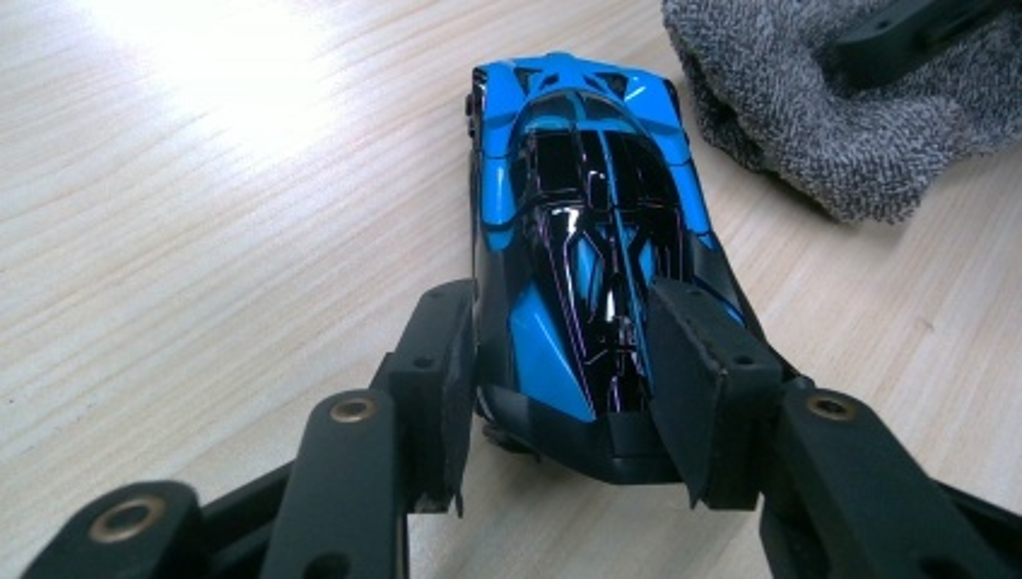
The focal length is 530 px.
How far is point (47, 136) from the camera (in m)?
0.166
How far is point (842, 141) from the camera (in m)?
0.164
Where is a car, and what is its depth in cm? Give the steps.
Pixel: (591, 220)
Opposite edges: (474, 273), (727, 264)
Size in the image = √((727 - 474)² + (273 - 264)²) = 253 px
Actual size ≈ 5.4 cm
Depth = focal length · actual size / size in the image = 530 · 5.4 / 253 = 11.3 cm
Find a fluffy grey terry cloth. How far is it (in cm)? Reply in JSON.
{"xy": [861, 145], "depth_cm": 16.2}
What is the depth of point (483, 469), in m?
0.123
